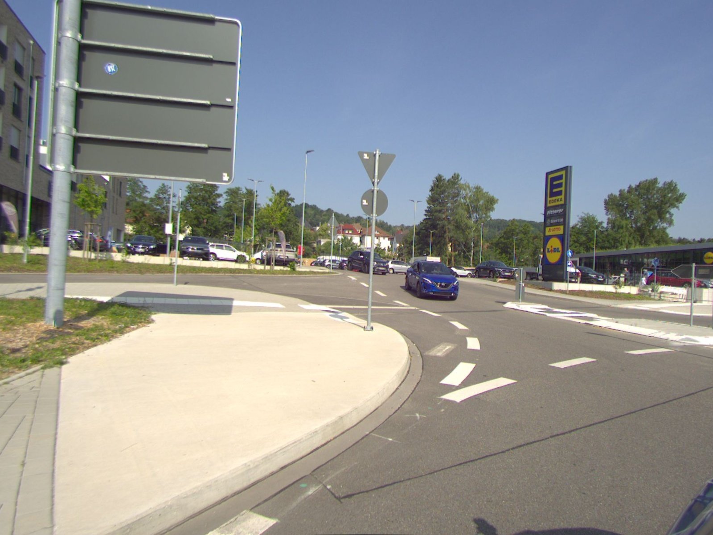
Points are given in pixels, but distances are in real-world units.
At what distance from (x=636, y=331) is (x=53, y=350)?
13509 mm

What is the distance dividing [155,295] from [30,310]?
432cm

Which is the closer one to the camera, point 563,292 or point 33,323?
point 33,323

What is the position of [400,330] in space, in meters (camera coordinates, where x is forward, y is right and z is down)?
(10.55, 1.05, 1.44)

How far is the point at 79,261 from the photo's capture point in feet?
74.1

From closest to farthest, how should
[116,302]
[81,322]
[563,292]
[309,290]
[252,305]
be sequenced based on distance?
[81,322]
[116,302]
[252,305]
[309,290]
[563,292]

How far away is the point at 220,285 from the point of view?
62.3 ft

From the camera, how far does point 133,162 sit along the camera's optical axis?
7909 mm

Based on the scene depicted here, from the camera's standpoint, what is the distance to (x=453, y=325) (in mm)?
11937

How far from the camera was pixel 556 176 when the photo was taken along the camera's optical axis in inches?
1246

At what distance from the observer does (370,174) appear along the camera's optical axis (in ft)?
31.2

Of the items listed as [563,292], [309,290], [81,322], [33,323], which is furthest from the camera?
[563,292]

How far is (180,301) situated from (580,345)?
10.1 m

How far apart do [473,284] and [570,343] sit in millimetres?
20548

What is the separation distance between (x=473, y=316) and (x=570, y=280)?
2521 cm

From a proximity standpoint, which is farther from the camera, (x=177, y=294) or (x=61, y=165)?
(x=177, y=294)

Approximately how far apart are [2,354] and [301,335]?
4.35 meters

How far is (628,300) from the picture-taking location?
24232 millimetres

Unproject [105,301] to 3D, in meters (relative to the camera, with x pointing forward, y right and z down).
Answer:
(10.84, -6.06, 0.79)

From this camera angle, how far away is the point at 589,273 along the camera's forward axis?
97.9ft

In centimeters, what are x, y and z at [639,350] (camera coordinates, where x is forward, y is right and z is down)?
(916, 592, 167)

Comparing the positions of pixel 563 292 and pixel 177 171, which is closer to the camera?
pixel 177 171

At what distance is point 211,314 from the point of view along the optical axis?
10755 millimetres
